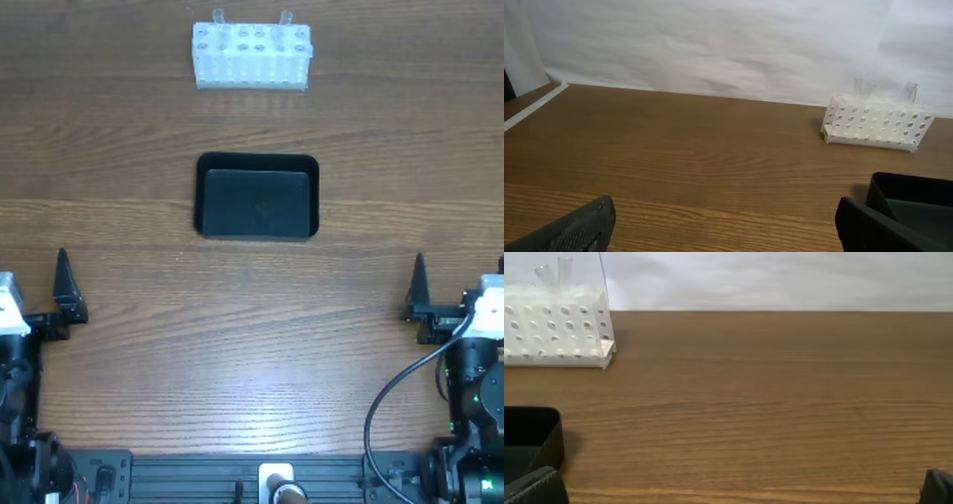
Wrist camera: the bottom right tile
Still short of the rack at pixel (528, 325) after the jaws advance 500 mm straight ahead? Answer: No
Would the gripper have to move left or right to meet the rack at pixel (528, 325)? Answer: Left
